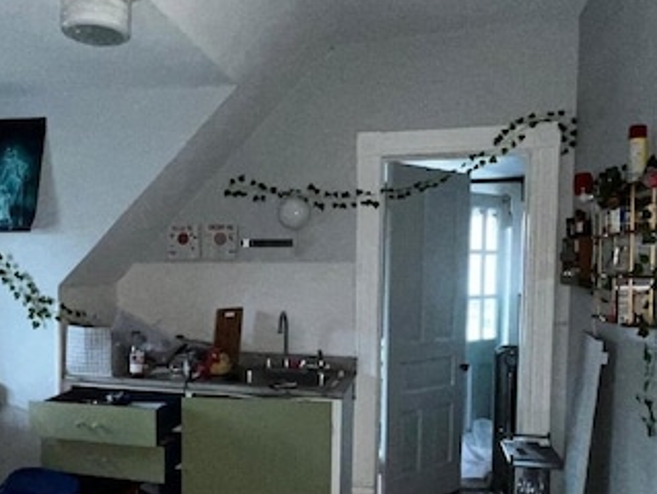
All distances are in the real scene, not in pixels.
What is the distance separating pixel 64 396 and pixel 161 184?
42.8 inches

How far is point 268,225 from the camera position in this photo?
2959mm

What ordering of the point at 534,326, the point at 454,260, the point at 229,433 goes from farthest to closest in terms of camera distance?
the point at 454,260 > the point at 534,326 > the point at 229,433

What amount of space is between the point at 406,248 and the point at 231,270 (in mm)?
945

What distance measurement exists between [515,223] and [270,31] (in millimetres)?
2956

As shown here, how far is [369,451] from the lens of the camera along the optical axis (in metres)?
2.80

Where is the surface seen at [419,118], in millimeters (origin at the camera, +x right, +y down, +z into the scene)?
(421, -620, 2903)

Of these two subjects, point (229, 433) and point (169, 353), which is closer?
point (229, 433)

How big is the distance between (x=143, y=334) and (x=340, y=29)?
186 cm

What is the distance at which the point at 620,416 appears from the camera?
78.8 inches

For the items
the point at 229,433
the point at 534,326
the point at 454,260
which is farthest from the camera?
the point at 454,260

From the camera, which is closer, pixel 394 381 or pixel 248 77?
pixel 248 77

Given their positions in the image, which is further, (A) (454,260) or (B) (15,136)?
(A) (454,260)

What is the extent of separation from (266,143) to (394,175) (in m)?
0.69

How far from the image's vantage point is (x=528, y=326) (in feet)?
9.30

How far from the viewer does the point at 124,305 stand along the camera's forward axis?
9.89 feet

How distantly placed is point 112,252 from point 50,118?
68 centimetres

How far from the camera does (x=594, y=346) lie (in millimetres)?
2124

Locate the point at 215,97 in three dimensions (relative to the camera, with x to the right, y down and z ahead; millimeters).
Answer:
(-498, -623, 2385)

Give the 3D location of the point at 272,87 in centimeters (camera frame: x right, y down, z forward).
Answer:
(-29, -77, 278)

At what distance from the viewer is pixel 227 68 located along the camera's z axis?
85.4 inches

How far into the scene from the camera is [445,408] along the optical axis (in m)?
3.33

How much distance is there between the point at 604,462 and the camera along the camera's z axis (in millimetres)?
2140
